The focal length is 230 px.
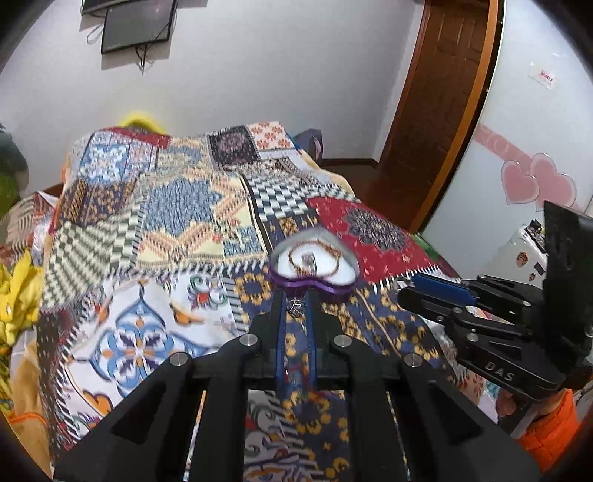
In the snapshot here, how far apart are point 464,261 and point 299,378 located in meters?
1.223

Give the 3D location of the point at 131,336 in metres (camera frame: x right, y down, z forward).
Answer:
(-0.140, 0.082, 0.142)

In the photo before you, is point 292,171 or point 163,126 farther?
point 163,126

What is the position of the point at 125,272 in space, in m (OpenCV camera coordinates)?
(-0.189, 0.037, 0.196)

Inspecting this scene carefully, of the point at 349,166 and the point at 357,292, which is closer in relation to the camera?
the point at 357,292

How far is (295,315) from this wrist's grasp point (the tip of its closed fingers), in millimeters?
105

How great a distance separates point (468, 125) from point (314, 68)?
1060mm

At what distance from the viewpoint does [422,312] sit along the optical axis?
138mm

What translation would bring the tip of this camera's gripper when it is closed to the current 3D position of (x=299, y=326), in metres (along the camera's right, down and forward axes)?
(0.003, 0.052, 0.086)

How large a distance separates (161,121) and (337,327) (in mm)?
1451

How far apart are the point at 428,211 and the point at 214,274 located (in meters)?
1.225

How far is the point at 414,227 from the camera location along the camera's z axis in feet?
4.039

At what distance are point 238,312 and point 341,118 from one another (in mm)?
1833

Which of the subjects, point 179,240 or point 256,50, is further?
point 256,50

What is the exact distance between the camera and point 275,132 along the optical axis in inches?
28.80

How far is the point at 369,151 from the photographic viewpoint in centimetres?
208.5

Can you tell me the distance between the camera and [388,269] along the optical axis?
0.287 m

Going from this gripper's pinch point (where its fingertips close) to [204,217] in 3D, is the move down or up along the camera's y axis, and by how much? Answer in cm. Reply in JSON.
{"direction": "up", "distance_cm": 6.5}

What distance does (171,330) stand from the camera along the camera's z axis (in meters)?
0.170

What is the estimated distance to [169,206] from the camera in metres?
0.300

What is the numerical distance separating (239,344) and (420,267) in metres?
0.309

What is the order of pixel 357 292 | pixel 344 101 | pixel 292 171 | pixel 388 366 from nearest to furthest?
1. pixel 388 366
2. pixel 357 292
3. pixel 292 171
4. pixel 344 101

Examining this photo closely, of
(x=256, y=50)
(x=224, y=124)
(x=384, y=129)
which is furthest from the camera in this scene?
(x=384, y=129)

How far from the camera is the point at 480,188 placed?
2.717 ft

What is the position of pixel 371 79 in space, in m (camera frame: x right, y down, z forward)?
(0.615, -1.320, 1.477)

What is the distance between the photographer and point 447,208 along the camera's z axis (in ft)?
3.408

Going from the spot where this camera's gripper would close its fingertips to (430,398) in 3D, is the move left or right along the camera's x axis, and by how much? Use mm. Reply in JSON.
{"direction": "right", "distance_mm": 40}
